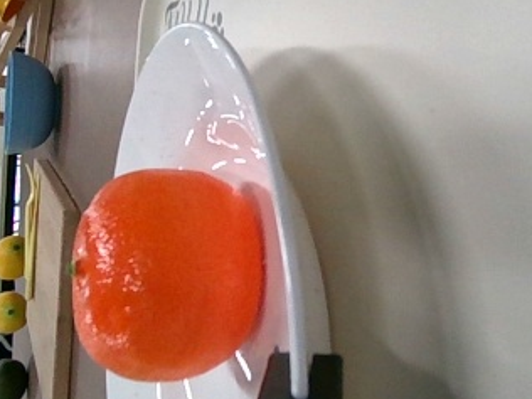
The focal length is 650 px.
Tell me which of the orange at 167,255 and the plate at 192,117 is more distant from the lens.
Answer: When the orange at 167,255 and the plate at 192,117 are compared by camera distance, the farther is the plate.
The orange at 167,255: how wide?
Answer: Side to side, the width of the orange at 167,255 is about 5.8 cm.
